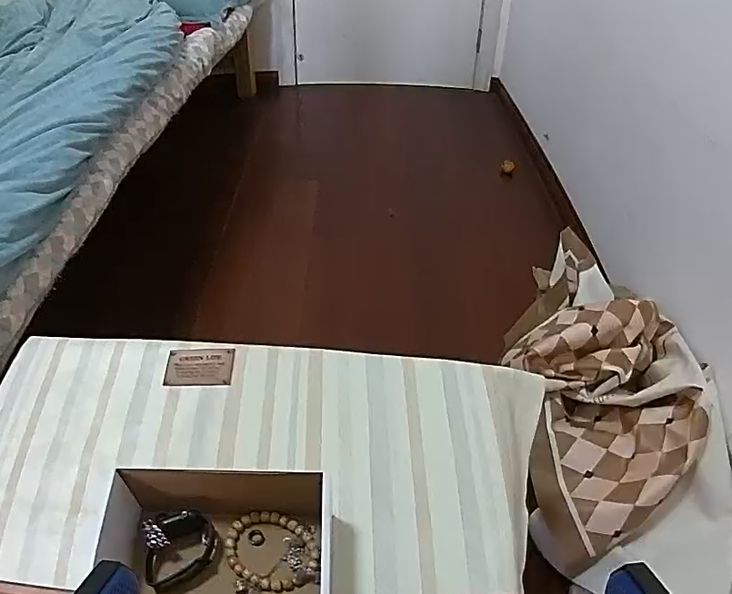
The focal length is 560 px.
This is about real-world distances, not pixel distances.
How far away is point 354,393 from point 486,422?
0.443 feet

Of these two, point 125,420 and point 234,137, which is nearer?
point 125,420

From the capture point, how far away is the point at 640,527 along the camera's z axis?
0.705 metres

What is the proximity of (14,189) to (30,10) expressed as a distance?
1357 millimetres

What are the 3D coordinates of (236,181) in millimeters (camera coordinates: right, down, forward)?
(-410, -383, 1756)

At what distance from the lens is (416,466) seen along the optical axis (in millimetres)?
491

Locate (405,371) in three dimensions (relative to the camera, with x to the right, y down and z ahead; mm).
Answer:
(40, 76, 577)

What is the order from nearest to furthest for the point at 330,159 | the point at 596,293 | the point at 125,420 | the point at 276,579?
the point at 276,579
the point at 125,420
the point at 596,293
the point at 330,159

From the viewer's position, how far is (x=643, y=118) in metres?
1.101

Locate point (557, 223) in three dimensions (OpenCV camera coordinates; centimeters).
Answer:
(57.3, -23.7, 162.7)

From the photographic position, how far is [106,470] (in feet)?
1.565

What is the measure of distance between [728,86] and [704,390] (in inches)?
20.53

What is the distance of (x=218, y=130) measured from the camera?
206.0 cm

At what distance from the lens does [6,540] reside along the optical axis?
41.2 centimetres

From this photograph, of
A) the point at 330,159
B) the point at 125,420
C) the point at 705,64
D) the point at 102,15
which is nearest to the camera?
the point at 125,420

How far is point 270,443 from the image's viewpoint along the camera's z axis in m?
0.507

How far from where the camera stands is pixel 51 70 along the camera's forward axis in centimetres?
106.1

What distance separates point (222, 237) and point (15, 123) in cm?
75.2

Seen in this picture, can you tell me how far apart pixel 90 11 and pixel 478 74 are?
5.386 ft

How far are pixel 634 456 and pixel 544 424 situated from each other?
0.500ft

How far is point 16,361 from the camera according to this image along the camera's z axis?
0.582 m

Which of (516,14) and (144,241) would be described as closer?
(144,241)

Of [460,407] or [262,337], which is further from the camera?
[262,337]
